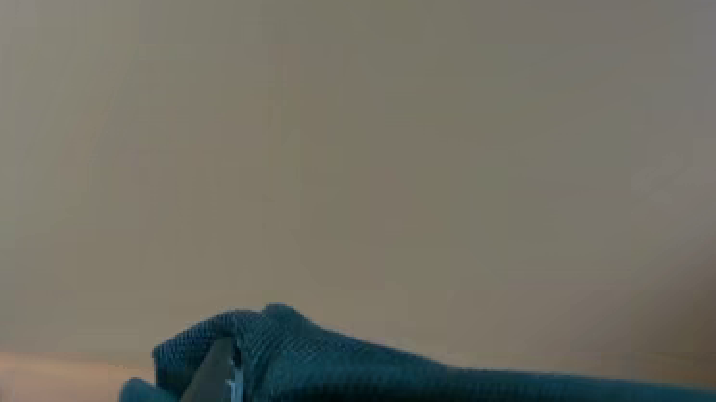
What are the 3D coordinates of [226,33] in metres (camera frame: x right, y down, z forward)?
(-0.124, -0.158, 0.569)

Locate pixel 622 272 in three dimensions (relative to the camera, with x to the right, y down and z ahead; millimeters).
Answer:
(332, 88, 865)

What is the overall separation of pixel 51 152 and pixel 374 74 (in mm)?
336

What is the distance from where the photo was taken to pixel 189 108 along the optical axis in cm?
60.4

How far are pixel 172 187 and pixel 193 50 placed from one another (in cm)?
15.5

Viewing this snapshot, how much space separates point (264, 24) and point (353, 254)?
29.9 cm

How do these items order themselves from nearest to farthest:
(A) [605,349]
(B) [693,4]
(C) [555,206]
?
(B) [693,4] < (C) [555,206] < (A) [605,349]

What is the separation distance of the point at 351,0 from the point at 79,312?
46.8 cm

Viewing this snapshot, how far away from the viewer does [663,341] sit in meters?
0.961

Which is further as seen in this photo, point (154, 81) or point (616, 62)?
point (616, 62)

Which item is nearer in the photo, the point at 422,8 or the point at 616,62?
the point at 422,8

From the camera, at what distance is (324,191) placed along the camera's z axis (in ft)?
2.272

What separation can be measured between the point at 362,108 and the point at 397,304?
0.277 metres

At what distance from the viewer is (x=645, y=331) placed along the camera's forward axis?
939mm

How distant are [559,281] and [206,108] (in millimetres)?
504

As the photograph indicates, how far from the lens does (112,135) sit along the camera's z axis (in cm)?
60.0

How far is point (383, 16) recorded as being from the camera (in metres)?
0.594

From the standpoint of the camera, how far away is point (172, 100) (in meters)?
0.594

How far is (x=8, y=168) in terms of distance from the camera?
590 mm

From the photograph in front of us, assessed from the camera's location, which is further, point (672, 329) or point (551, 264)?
point (672, 329)

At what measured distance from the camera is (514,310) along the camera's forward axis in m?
0.856

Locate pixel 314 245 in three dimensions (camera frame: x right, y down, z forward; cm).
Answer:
(-5.2, 5.0, 72.8)

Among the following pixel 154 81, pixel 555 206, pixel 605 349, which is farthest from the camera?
pixel 605 349
